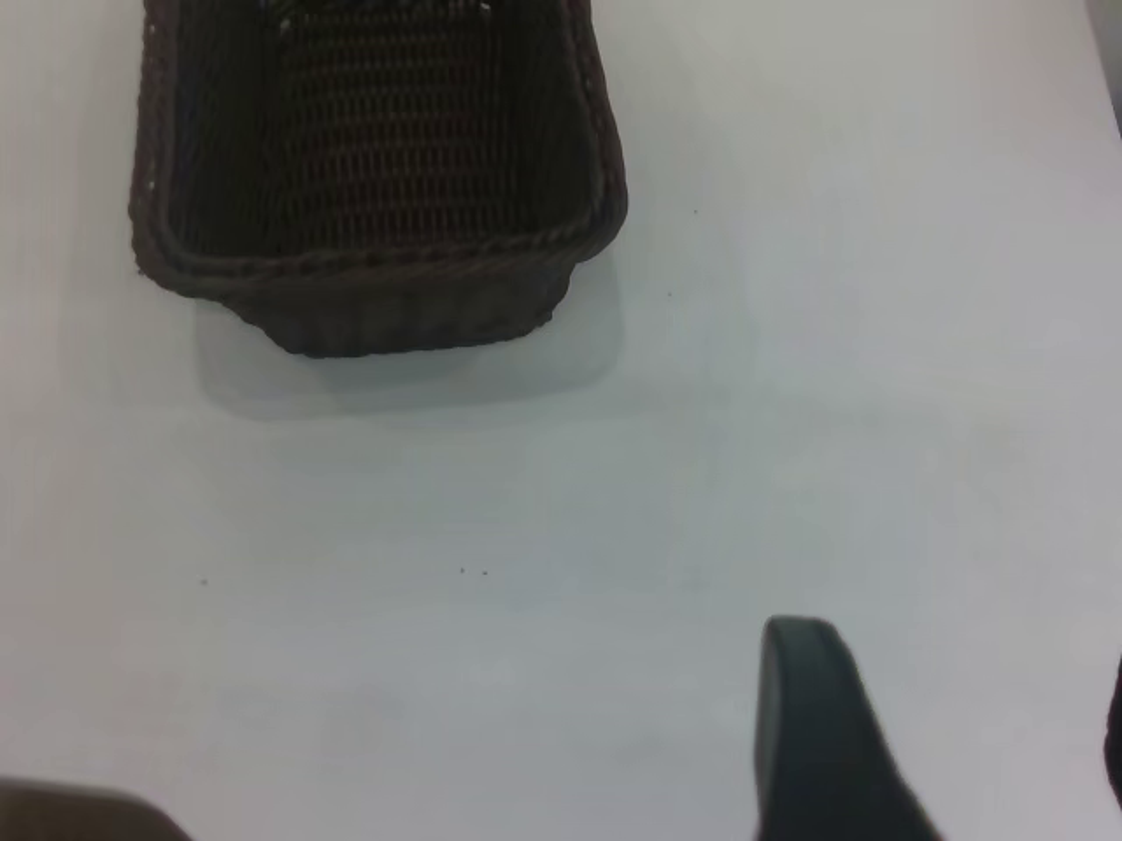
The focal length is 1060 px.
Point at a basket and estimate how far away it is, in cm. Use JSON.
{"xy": [388, 176], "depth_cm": 55.2}
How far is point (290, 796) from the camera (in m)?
0.41
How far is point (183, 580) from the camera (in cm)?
45.2
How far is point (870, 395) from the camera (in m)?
0.51
